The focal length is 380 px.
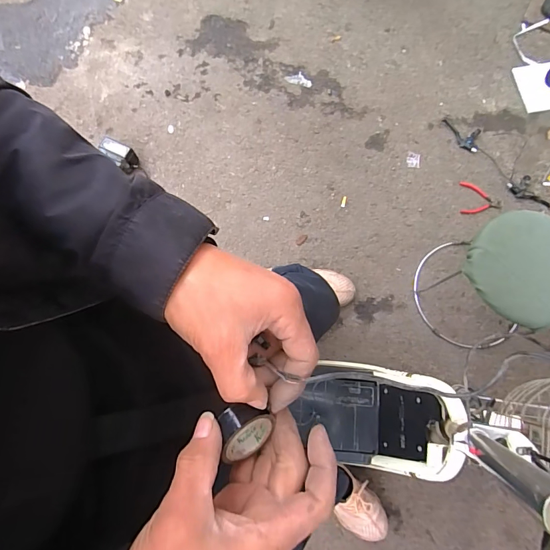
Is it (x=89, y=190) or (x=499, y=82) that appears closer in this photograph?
(x=89, y=190)

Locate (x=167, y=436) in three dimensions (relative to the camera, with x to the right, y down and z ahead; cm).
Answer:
(-9.6, 14.3, 34.2)

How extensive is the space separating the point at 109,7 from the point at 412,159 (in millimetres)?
1304

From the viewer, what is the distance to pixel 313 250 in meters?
1.270

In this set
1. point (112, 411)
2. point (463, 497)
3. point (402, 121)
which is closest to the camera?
point (112, 411)

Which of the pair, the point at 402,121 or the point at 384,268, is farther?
the point at 402,121

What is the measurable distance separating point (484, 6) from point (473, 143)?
631 millimetres

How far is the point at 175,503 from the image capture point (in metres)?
0.221

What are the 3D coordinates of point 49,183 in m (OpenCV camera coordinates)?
(-0.145, -0.059, 0.246)

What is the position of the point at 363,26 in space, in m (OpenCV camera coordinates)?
(0.344, -0.966, 1.491)

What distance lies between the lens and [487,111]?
4.589 ft

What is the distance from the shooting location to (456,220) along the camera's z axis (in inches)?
50.71

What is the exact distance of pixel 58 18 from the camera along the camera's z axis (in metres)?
1.468

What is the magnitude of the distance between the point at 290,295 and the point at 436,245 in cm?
114.9

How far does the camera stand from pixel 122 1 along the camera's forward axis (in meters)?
1.497

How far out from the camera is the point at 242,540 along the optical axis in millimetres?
220

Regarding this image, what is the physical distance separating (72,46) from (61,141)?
1.560m

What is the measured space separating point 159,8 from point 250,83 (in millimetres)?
488

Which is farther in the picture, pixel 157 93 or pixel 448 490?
pixel 157 93

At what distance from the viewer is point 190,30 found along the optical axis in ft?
4.791

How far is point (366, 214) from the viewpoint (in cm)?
130.1

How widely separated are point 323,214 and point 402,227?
0.888 ft

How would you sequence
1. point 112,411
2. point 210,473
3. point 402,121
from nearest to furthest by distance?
point 210,473 < point 112,411 < point 402,121
